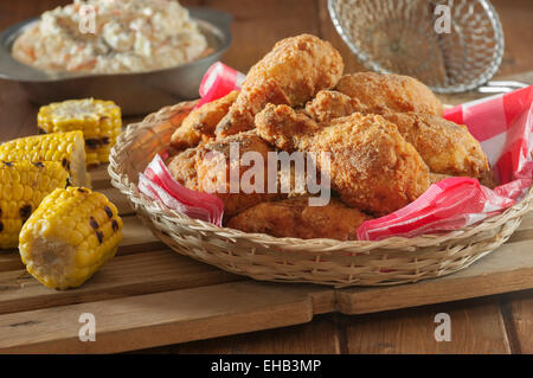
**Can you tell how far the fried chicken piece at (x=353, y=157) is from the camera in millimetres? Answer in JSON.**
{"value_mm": 693}

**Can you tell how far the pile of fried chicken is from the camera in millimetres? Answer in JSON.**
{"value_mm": 724}

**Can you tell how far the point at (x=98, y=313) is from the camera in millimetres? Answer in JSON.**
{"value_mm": 696}

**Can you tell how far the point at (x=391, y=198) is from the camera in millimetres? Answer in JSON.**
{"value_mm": 694}

